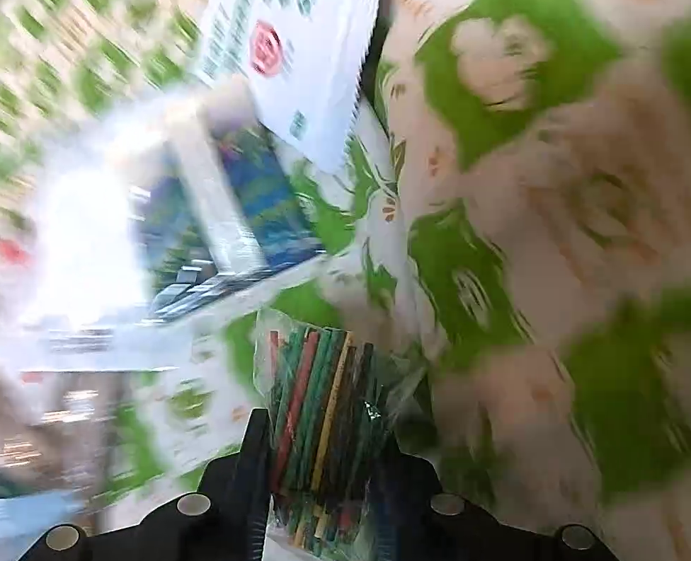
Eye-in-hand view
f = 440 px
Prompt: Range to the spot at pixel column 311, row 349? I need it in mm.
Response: 104

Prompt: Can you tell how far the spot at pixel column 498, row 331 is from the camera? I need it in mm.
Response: 88

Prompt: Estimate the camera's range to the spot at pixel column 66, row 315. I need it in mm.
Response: 165

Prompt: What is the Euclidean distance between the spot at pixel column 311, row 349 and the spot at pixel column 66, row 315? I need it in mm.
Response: 130

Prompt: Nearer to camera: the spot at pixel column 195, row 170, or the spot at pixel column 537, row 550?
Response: spot at pixel column 537, row 550

